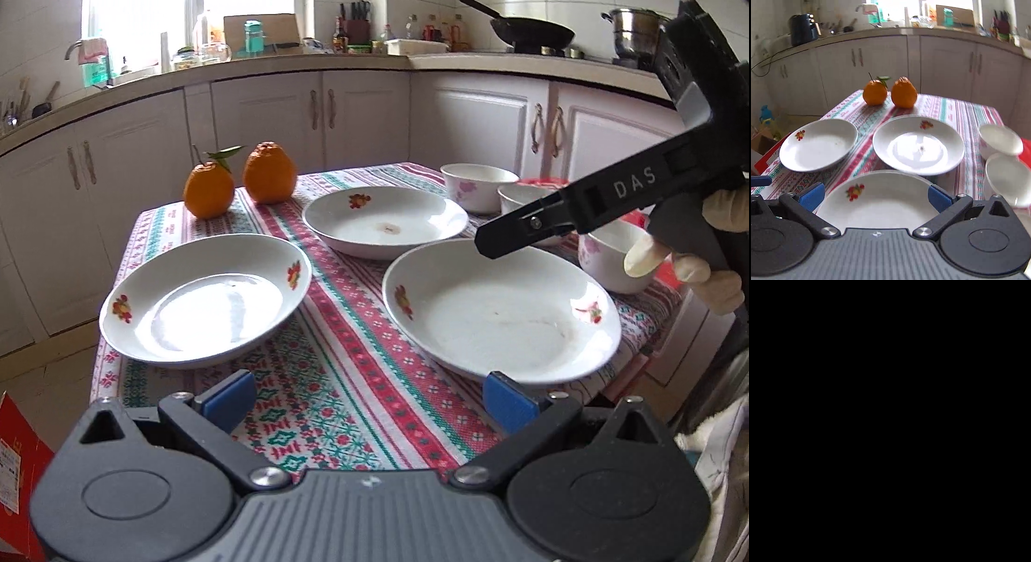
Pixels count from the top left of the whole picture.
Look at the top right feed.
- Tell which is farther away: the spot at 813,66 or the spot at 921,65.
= spot at 813,66
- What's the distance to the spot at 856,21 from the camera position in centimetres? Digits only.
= 126.2
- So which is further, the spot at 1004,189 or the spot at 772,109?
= spot at 772,109
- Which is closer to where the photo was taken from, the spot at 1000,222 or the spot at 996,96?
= spot at 1000,222
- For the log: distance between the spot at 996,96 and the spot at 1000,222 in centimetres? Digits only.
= 119.7
